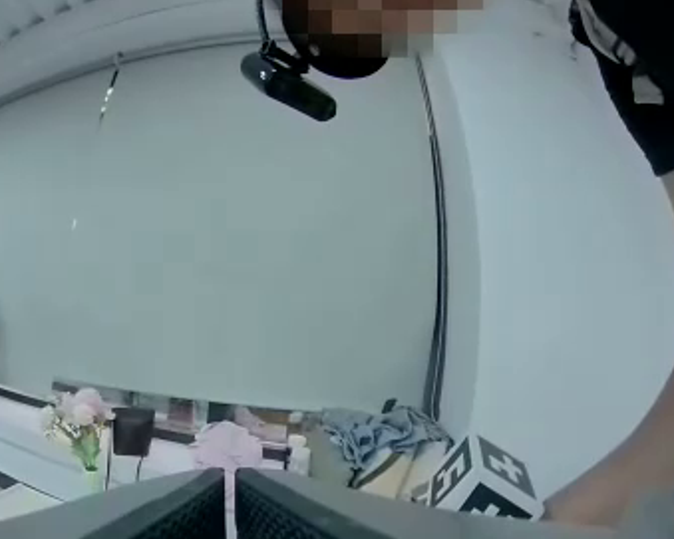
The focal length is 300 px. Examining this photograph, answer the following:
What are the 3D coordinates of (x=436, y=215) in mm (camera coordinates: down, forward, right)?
(-239, 1408, 442)

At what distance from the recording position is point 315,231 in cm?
130.6

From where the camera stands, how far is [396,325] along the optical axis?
128.5 centimetres

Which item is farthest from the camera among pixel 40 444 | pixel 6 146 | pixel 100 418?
pixel 6 146

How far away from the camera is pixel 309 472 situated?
0.936 meters

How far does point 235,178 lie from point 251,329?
68.5 cm

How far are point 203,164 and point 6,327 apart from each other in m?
1.429

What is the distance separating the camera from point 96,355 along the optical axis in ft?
3.406

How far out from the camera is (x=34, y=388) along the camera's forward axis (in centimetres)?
93.3

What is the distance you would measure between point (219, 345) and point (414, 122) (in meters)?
1.384

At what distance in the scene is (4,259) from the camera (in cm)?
103.5

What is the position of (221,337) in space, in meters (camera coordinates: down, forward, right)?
(0.276, 1.156, -0.468)

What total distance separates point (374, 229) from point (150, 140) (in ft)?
3.829

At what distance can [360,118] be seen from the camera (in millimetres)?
1454

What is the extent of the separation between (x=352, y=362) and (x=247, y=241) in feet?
2.211

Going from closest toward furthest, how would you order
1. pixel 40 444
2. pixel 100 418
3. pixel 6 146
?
pixel 100 418 → pixel 40 444 → pixel 6 146

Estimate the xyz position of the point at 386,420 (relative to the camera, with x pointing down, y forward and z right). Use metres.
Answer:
(0.533, 1.041, 0.205)

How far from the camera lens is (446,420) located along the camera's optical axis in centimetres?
115.3

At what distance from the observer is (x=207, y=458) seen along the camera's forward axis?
0.896 meters

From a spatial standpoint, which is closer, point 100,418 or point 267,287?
point 100,418

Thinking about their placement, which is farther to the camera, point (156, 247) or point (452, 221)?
point (452, 221)

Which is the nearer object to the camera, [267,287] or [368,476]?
[368,476]

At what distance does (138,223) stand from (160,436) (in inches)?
40.09
